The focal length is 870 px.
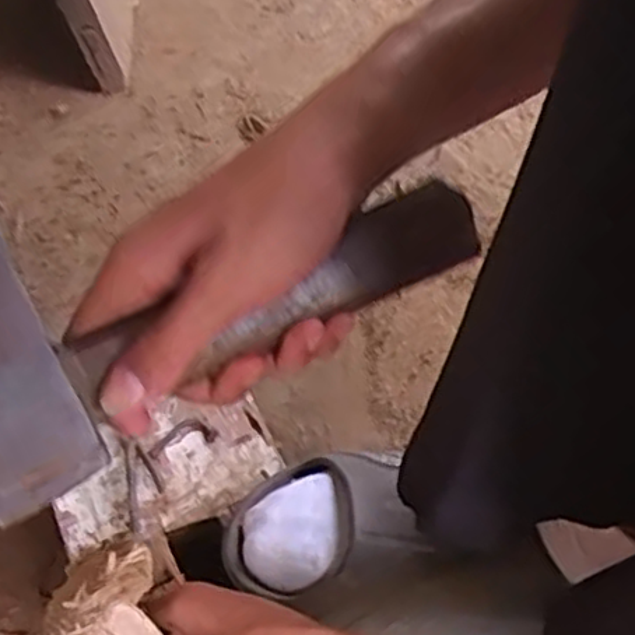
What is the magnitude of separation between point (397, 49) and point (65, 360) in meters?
0.177

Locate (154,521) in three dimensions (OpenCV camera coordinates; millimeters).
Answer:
(-96, 119, 494)

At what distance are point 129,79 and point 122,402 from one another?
61.1 centimetres

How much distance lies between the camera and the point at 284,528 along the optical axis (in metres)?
0.452

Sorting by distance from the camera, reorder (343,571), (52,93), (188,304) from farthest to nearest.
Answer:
(52,93)
(343,571)
(188,304)

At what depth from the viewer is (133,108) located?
2.834 ft

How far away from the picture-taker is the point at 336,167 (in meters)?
0.339

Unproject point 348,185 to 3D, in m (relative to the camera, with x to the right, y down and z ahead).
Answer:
(0.012, -0.049, 0.343)

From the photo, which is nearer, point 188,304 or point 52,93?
point 188,304

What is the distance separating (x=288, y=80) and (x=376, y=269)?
1.899 ft

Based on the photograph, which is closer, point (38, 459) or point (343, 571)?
point (38, 459)

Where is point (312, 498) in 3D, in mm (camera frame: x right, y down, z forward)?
(-3, 101, 473)

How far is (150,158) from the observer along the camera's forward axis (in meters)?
0.807

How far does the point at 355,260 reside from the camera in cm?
35.7

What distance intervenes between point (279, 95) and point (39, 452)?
0.585m

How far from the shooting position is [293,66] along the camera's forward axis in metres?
0.924

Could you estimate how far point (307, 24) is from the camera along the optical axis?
38.25 inches

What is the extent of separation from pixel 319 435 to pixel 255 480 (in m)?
0.104

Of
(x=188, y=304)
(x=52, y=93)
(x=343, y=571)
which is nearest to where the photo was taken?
(x=188, y=304)

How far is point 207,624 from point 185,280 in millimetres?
146

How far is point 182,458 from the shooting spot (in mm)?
526

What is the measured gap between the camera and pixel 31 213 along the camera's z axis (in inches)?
29.92
